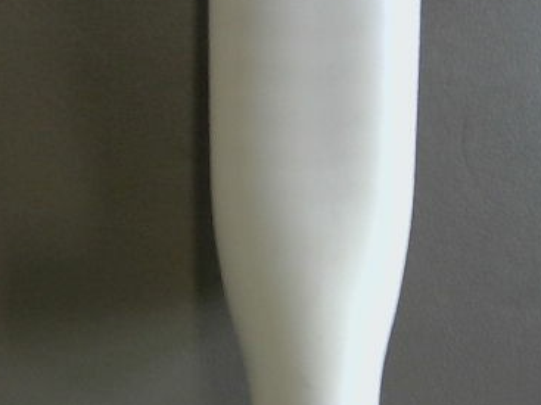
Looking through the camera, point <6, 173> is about 18.8 cm away.
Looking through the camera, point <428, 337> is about 19.7 cm away.
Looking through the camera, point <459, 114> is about 19.3 cm away.
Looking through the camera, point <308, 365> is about 11.8 cm away.
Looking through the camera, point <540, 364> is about 19.9 cm away.
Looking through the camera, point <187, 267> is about 19.2 cm away.
